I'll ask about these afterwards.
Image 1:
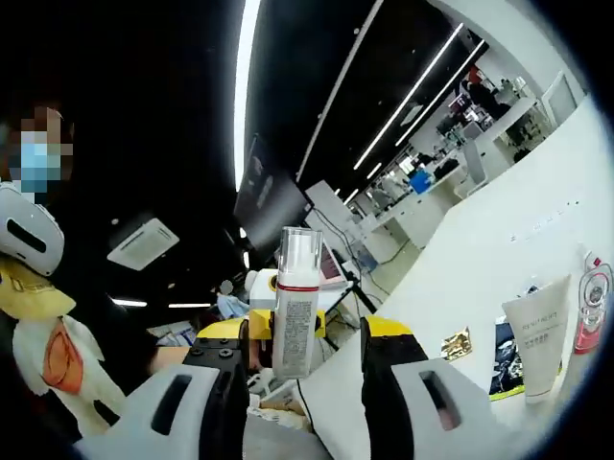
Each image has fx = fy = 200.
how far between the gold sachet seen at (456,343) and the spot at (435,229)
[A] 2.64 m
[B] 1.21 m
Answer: [A]
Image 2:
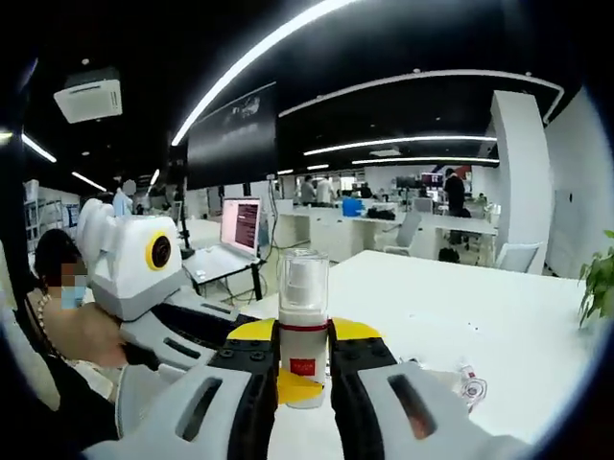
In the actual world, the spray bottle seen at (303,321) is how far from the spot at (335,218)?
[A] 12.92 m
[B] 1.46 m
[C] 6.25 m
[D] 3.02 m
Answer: [D]
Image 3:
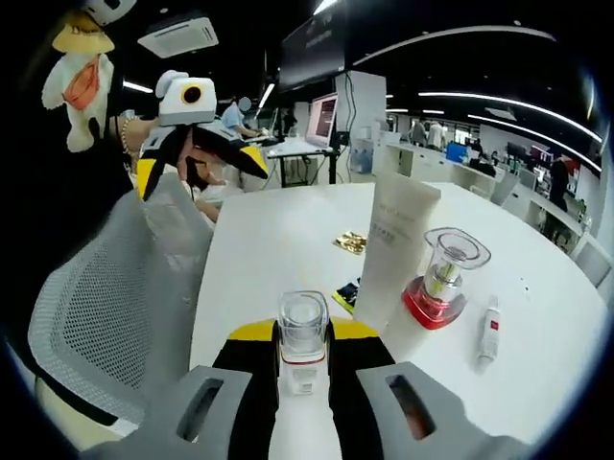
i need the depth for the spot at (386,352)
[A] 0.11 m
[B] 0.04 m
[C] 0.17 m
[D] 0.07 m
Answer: [D]
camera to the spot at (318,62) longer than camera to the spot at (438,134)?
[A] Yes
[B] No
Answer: [B]
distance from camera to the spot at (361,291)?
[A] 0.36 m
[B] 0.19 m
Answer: [B]
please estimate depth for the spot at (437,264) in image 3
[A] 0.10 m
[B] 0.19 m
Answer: [A]
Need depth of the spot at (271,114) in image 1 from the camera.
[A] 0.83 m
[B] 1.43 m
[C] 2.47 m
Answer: [C]
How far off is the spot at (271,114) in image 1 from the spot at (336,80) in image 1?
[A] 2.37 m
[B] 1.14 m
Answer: [B]
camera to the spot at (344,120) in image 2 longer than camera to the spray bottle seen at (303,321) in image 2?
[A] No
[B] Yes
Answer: [B]
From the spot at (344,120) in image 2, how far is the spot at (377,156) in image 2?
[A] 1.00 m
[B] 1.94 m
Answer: [B]
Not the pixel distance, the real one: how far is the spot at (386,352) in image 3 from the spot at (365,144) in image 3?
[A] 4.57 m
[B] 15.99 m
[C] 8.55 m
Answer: [A]
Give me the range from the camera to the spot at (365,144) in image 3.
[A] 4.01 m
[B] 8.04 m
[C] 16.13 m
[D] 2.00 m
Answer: [A]
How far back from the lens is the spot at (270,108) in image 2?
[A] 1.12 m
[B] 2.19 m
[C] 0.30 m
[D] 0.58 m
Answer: [D]
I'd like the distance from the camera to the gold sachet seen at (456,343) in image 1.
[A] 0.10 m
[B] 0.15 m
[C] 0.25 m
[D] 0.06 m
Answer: [C]
